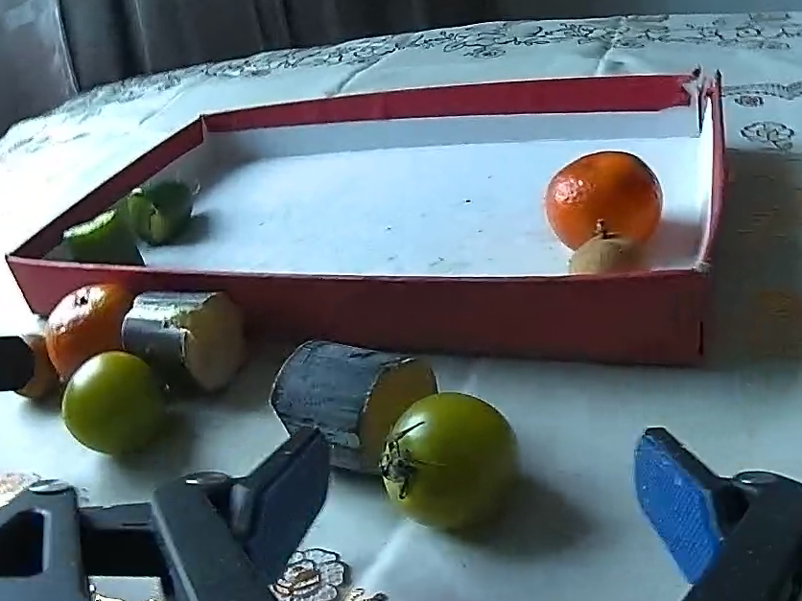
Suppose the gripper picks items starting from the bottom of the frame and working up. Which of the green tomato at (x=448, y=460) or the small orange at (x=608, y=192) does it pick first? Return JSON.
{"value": "the green tomato"}
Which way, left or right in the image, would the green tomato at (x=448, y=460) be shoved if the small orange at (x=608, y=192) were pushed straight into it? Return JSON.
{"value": "left"}
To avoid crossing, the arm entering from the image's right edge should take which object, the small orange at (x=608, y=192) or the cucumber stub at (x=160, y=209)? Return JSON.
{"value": "the small orange"}
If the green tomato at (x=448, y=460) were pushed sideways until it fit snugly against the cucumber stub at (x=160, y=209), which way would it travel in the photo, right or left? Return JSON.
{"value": "left"}
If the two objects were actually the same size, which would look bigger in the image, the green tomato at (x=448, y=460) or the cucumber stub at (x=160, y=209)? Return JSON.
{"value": "the green tomato"}
